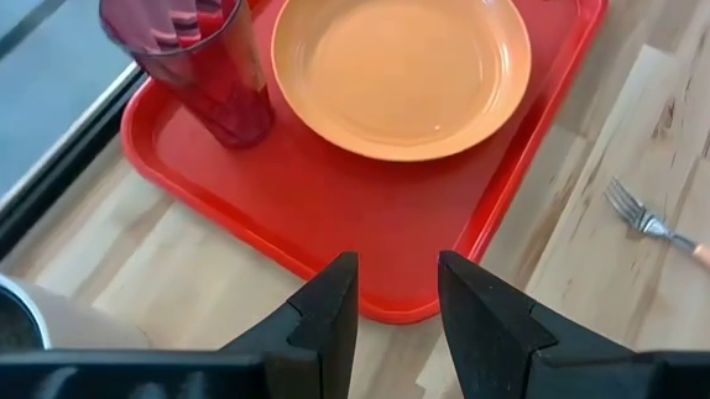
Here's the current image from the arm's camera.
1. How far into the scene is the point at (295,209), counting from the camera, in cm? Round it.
37cm
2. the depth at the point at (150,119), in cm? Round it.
39cm
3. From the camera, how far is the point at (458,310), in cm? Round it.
9cm
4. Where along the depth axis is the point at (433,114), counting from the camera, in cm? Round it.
39cm
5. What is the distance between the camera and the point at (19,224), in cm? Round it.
35cm
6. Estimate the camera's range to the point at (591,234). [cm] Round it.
36cm
